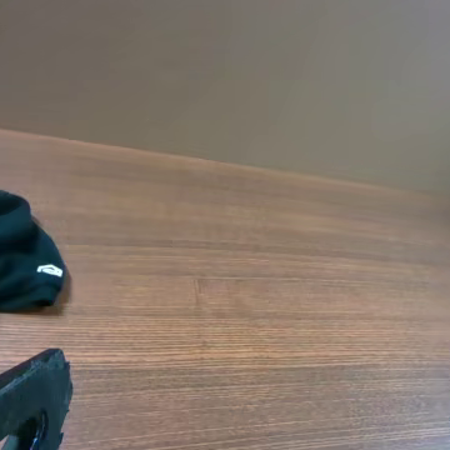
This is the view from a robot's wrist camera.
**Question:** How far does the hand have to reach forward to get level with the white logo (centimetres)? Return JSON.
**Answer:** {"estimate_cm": 19}

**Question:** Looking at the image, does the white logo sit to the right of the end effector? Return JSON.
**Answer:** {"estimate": false}

